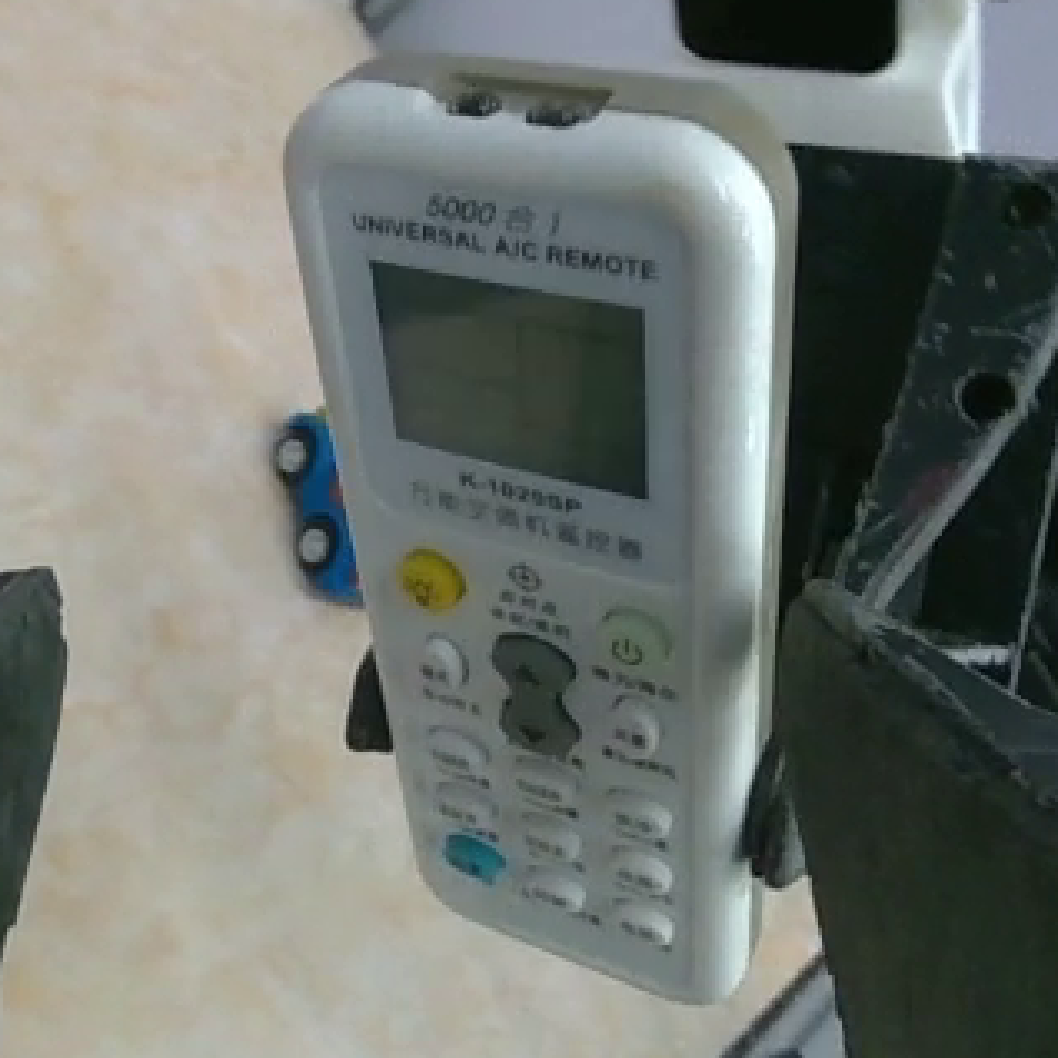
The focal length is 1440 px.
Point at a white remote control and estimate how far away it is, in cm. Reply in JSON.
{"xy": [543, 211], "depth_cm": 12.4}
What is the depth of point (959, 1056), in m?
0.098
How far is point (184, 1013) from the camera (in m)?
0.494
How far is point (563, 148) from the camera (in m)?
0.121
